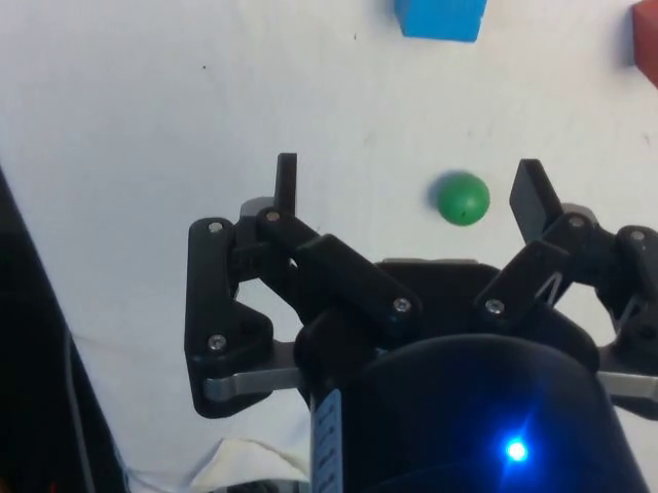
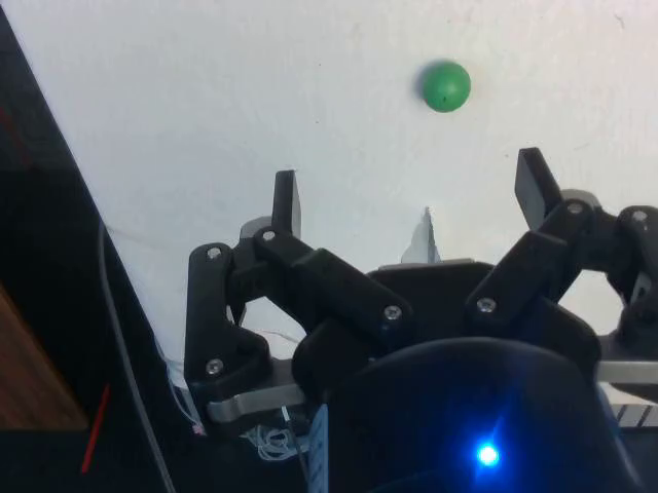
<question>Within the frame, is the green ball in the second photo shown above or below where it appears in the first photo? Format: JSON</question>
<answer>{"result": "above"}</answer>
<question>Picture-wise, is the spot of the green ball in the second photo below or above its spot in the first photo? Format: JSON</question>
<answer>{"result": "above"}</answer>
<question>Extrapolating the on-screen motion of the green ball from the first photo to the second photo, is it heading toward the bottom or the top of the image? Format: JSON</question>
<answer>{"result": "the top"}</answer>
